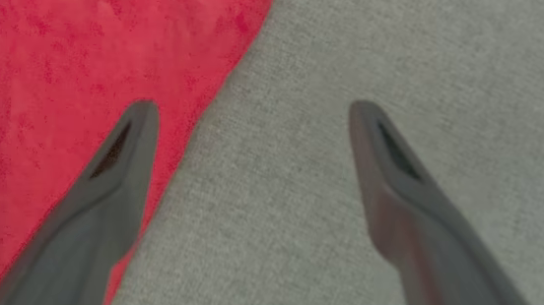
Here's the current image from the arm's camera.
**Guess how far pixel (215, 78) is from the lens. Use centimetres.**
Roughly 18.2 centimetres from the viewpoint.

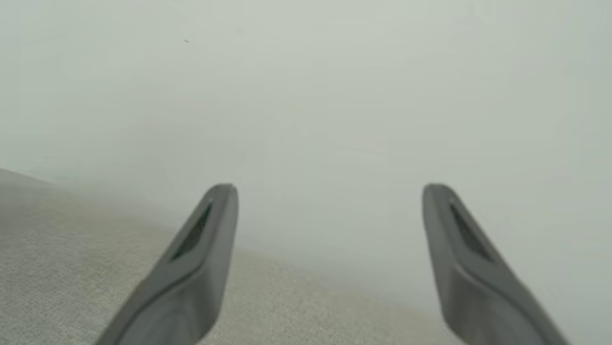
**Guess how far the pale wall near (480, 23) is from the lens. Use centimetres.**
Roughly 46.4 centimetres from the viewpoint.

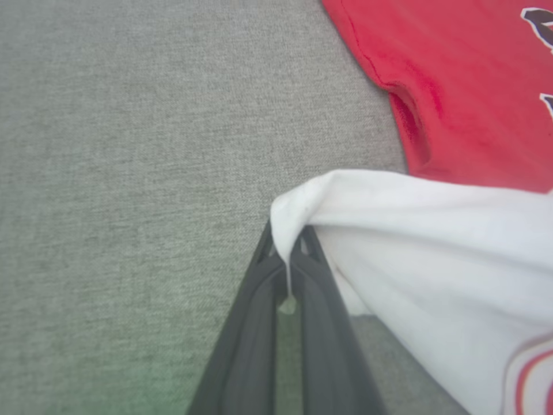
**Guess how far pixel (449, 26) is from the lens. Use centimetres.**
Roughly 16.1 centimetres from the viewpoint.

